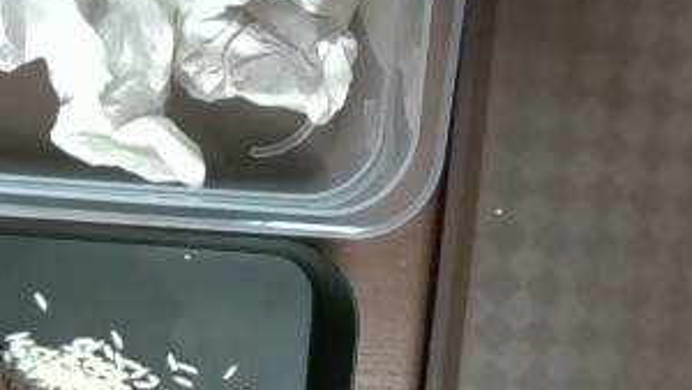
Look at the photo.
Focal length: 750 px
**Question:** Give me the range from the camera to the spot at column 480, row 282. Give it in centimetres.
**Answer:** Approx. 26.1 cm.

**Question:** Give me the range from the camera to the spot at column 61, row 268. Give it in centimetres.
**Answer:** Approx. 24.3 cm.

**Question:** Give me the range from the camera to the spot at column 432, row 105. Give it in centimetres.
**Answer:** Approx. 15.7 cm.

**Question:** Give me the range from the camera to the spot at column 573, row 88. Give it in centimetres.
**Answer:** Approx. 26.2 cm.

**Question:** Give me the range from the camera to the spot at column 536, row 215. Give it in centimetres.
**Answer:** Approx. 26.2 cm.

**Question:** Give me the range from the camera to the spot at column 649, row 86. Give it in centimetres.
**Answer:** Approx. 26.5 cm.

